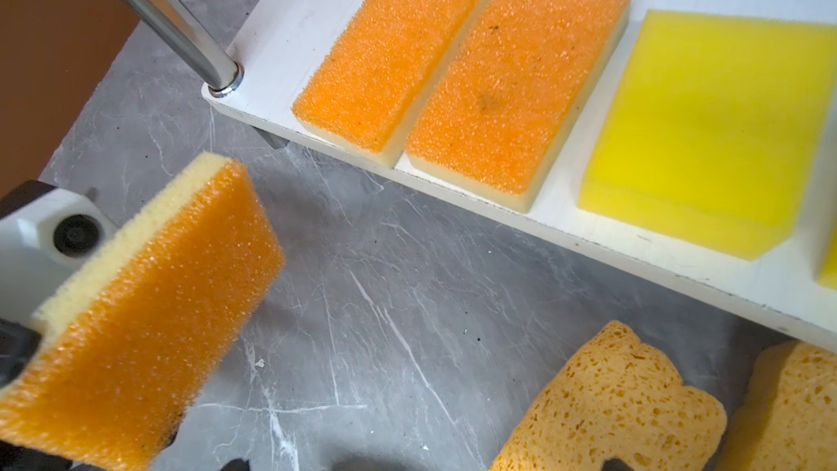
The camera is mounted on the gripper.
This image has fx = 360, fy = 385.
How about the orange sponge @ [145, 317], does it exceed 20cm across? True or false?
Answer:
false
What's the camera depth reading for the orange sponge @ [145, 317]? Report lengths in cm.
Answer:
It's about 13.3cm away.
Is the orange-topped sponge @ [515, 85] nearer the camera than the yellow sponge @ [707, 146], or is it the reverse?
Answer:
I'd say the yellow sponge.
